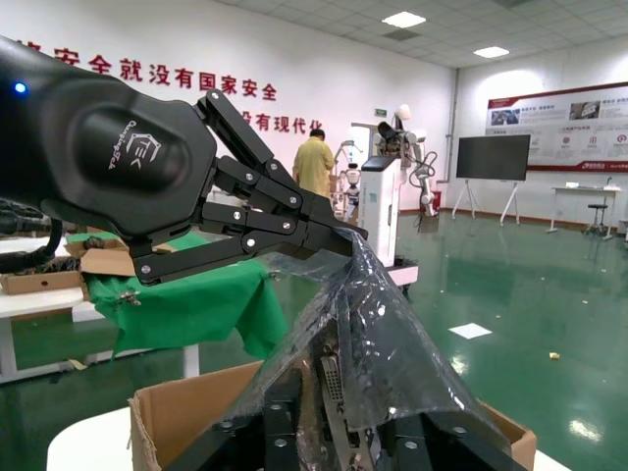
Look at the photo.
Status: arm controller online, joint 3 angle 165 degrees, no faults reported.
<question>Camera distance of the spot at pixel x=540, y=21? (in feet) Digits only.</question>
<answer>18.3</answer>
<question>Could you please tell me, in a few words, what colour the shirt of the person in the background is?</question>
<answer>Yellow</answer>
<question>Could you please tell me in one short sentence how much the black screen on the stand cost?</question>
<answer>I'm afraid the photo can't show what the screen cost.</answer>
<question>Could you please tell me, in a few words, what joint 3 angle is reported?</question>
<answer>165 degrees</answer>
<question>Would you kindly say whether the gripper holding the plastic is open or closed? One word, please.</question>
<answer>Closed</answer>
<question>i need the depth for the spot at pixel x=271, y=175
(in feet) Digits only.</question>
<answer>0.7</answer>
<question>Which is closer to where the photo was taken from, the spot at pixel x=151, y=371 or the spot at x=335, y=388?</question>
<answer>spot at x=335, y=388</answer>
